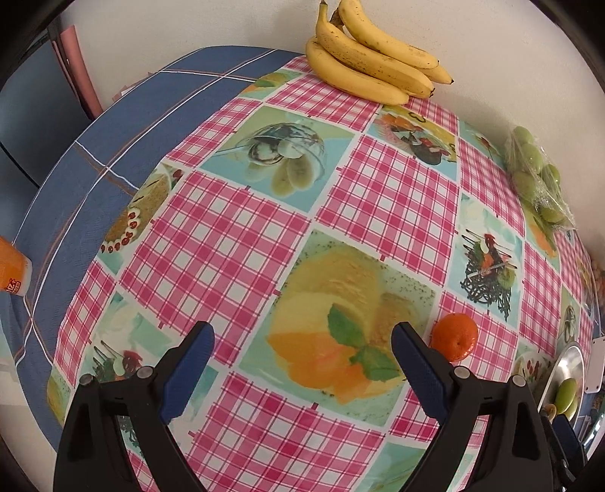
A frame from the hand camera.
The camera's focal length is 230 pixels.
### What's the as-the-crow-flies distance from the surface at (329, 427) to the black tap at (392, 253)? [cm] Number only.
No black tap in this image.

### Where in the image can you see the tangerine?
(454, 337)

